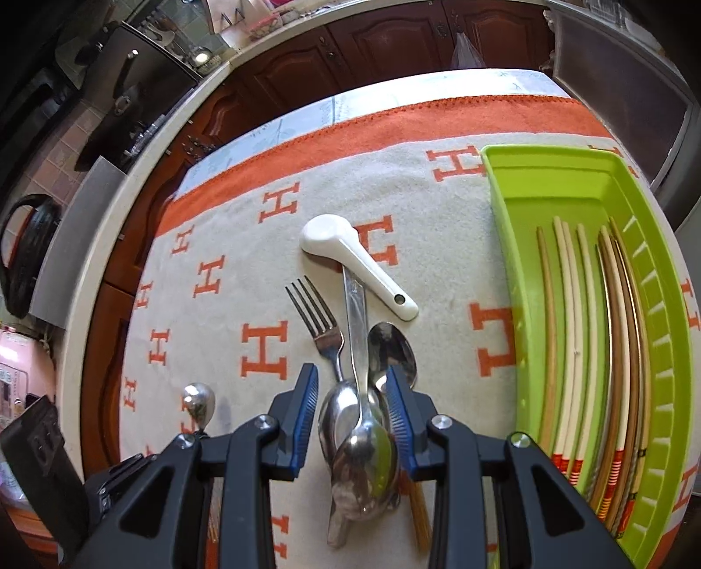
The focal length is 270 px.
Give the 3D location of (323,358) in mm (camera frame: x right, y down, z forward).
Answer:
(-19, 38, 178)

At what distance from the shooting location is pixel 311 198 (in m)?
0.238

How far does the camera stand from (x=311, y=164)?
10.21 inches

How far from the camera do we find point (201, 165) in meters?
0.414

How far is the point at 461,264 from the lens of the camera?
16.5 cm

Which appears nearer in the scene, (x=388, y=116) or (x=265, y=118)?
(x=388, y=116)

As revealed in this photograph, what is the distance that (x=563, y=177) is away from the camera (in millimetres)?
131

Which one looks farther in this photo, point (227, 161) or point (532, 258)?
point (227, 161)

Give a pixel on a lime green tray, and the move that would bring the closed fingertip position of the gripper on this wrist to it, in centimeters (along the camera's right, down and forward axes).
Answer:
(495, 184), offset (7.9, -10.2, -0.6)

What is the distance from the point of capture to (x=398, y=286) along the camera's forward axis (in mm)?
172

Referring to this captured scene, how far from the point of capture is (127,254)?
37.9cm

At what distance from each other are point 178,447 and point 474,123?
0.317 m

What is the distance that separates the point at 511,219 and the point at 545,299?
0.205 feet

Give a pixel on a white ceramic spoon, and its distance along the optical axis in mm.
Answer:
(351, 258), 179 mm

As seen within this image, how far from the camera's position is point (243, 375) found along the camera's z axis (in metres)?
0.198

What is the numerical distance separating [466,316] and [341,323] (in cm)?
8.2

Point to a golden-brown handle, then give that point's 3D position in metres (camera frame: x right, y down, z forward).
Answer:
(419, 504), at (0.038, 0.114, 0.116)

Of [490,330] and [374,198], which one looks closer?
[490,330]

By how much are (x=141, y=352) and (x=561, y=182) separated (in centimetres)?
48.2

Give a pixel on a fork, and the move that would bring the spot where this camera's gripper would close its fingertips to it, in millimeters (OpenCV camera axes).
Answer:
[320, 324], offset (-23, -21, 56)

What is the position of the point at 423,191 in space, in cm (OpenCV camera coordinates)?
(5.7, -8.8, 19.5)
